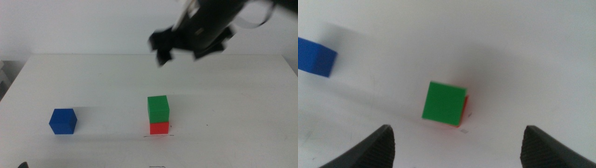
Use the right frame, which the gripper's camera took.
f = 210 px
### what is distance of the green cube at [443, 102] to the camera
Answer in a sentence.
Measured from the camera, the green cube at [443, 102] is 25.7cm away.

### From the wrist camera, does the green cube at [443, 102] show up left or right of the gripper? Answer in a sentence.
To bring the tool in line with the green cube at [443, 102], nudge it left.

